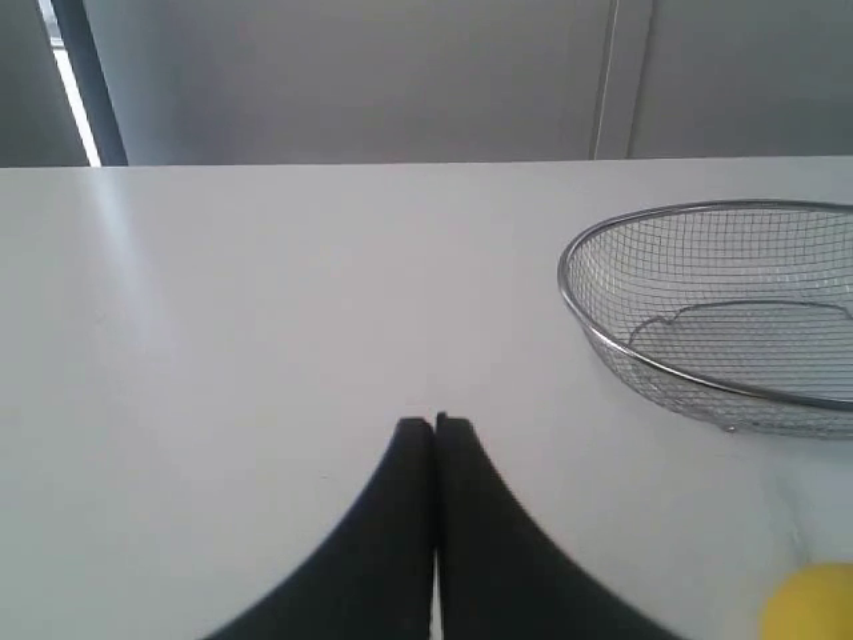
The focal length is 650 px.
(1) What is the vertical displacement of the lemon @ (813, 602) from the gripper axis in the end effector's frame in centimeters?
Solution: Moving 11.2 centimeters down aligns it.
(2) right shift needed to reach the lemon @ (813, 602)?
Solution: yes
(3) Quick check: fingertips to the lemon @ (813, 602), along the approach axis, how far in centimeters?
Solution: Still 7.9 centimeters.
